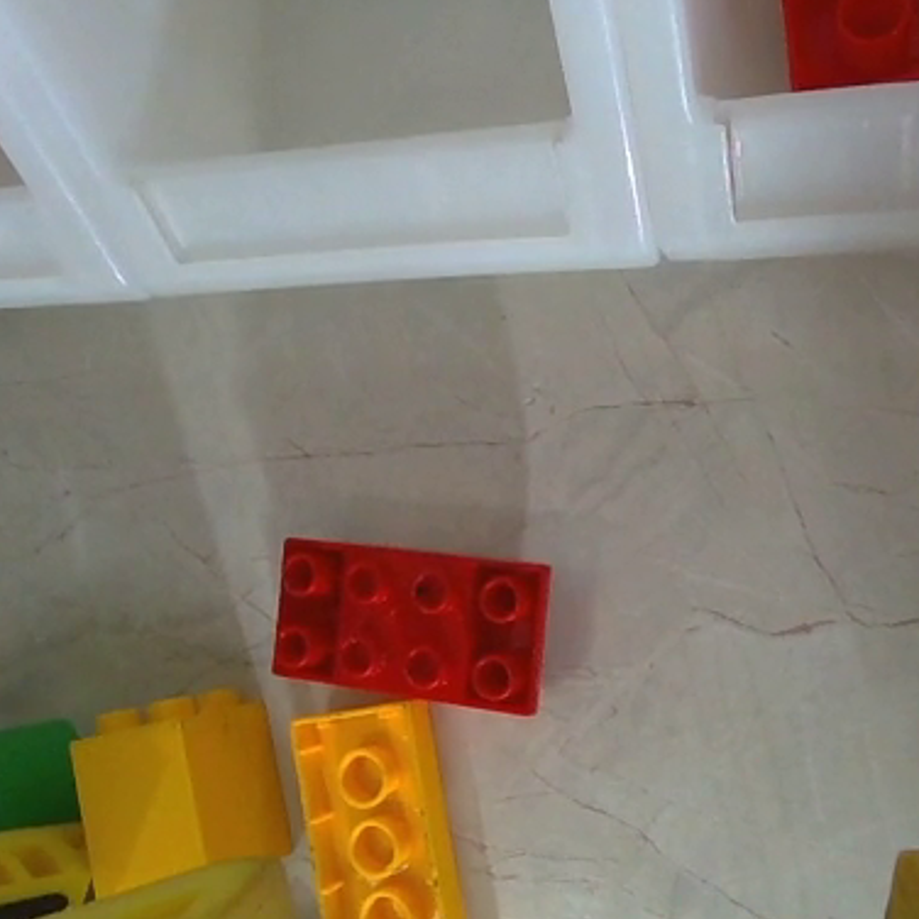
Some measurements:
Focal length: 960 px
Prompt: Is the green lego located at [6, 780]'s center x pixel coordinate greater than the yellow brick located at [179, 776]'s?
A: yes
B: no
Response: B

Prompt: If a pan meant to centre the green lego located at [6, 780] went the wrong way, which edge of the view would the green lego located at [6, 780] drift toward, right or left?
A: right
B: left
Response: B

Prompt: With the camera held level facing north, which way from centre lies the yellow brick located at [179, 776], west or east?
A: east
B: west
Response: B

